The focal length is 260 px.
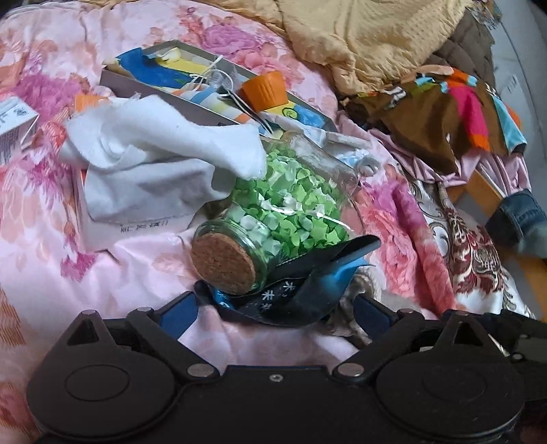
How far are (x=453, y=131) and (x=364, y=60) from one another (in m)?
0.303

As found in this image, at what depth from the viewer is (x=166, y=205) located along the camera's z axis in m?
0.134

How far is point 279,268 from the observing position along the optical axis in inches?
6.65

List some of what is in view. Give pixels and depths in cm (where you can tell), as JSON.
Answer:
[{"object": "black-and-blue ribbon", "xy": [301, 290], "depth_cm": 15.6}, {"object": "cork stopper", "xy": [222, 263], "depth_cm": 14.8}, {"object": "brown patterned garment", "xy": [444, 112], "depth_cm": 40.0}, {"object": "white cloth", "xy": [153, 171], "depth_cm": 11.6}, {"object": "pink floral bedspread", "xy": [44, 239]}]

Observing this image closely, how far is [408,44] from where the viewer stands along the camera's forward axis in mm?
485

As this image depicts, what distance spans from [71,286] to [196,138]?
0.354ft

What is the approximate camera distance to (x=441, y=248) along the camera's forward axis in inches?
12.89

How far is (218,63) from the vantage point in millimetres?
228

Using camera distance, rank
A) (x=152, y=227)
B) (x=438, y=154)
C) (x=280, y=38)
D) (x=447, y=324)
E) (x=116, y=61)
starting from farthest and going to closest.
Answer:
(x=280, y=38) > (x=438, y=154) > (x=116, y=61) > (x=152, y=227) > (x=447, y=324)

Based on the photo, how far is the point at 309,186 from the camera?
0.209m

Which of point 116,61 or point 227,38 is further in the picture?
point 227,38

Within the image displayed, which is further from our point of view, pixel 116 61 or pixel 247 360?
pixel 116 61

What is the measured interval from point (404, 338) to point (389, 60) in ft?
2.343

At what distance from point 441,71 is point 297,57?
1.296 feet

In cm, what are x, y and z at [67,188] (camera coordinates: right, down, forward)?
(-13.0, -2.9, 11.7)

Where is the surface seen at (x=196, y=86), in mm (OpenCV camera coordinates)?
(-88, -164, 237)

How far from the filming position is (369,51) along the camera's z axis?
1.786 feet

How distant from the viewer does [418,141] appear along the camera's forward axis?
0.429 m
